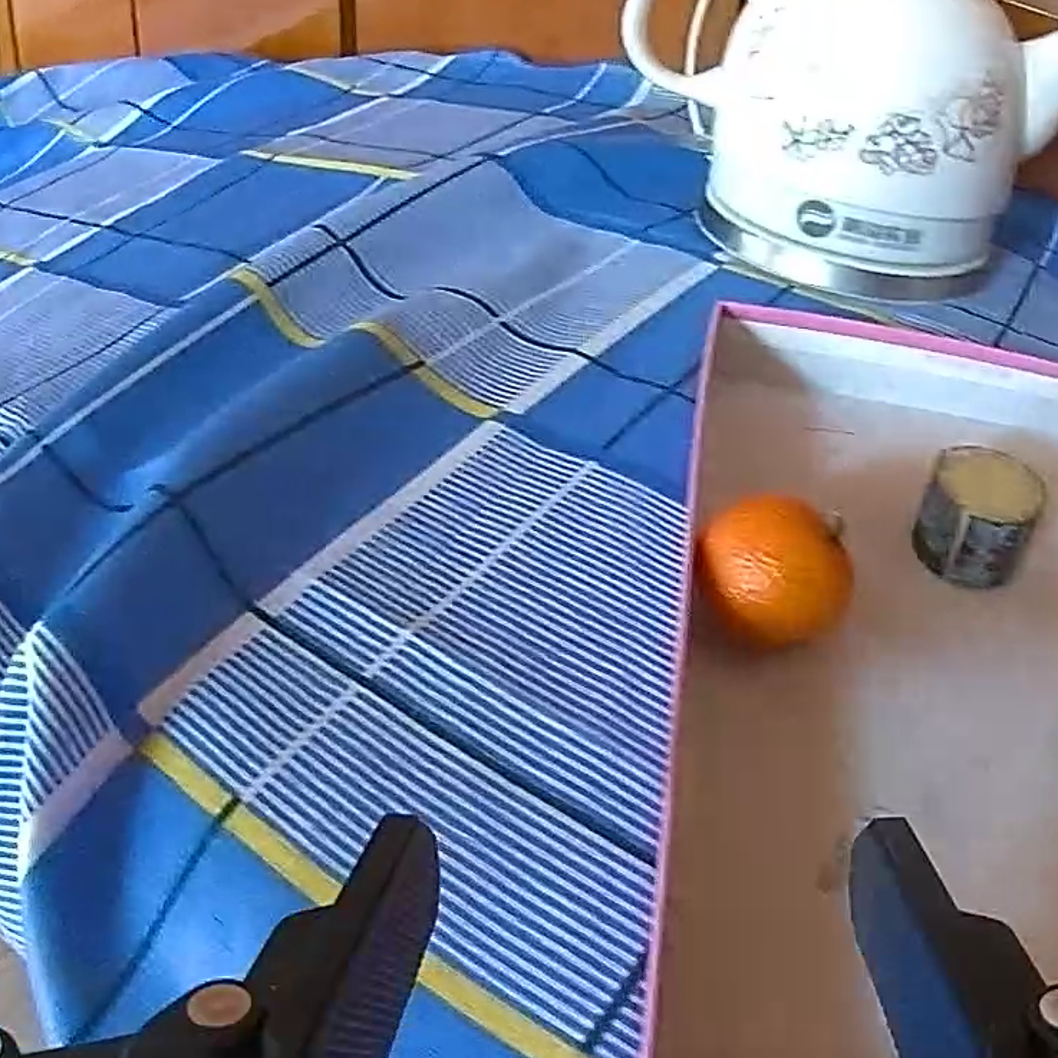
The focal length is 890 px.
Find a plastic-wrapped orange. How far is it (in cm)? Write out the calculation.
Location: (778, 574)
Endpoints: (746, 499), (805, 641)
Size in pixels = √((805 - 746)² + (641 - 499)²) = 154 px
Actual size ≈ 3.6 cm
Depth = focal length · actual size / size in pixels = 890 · 3.6 / 154 = 20.8 cm
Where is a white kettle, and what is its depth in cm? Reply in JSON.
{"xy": [874, 95], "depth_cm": 31.7}
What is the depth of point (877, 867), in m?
0.107
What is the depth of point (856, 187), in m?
0.345
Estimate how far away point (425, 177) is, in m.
0.378
